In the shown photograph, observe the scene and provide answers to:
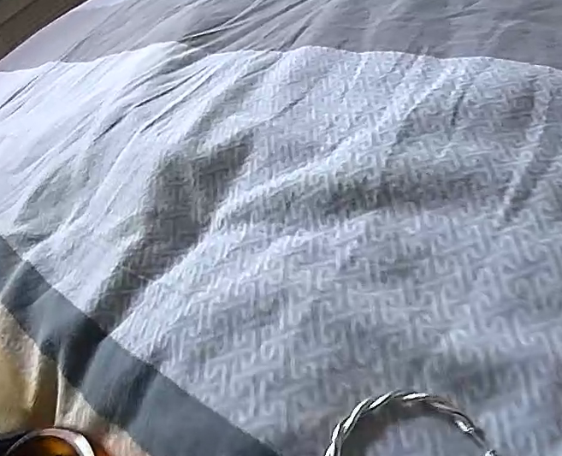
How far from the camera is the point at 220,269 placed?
18.3 centimetres

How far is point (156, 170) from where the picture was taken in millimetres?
247

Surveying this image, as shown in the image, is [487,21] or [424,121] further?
[487,21]

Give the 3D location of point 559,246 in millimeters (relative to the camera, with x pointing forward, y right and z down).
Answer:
(140, 81, 3)

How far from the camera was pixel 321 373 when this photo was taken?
13.8 centimetres

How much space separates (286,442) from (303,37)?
0.247 m

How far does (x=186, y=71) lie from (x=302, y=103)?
0.122m

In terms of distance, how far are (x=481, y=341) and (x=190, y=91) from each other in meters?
0.231

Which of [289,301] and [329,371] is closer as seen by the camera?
[329,371]

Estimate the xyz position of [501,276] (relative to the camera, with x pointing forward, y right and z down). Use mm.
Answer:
(140, 62, 13)

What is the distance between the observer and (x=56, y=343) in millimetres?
191

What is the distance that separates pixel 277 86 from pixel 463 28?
0.328ft

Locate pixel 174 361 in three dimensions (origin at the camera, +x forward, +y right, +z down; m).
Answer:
(0.161, -0.034, 0.041)

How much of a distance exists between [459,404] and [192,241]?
0.122 metres

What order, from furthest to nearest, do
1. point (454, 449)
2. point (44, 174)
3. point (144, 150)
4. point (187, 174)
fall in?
point (44, 174), point (144, 150), point (187, 174), point (454, 449)

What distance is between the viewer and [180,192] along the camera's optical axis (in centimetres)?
22.8

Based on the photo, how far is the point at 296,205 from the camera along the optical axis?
192 millimetres

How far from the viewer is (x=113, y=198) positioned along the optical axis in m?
0.250

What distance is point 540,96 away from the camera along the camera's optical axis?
189mm

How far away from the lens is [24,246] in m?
0.260

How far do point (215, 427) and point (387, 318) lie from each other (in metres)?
0.057

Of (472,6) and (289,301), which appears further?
(472,6)

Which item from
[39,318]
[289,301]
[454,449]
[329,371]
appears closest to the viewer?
[454,449]
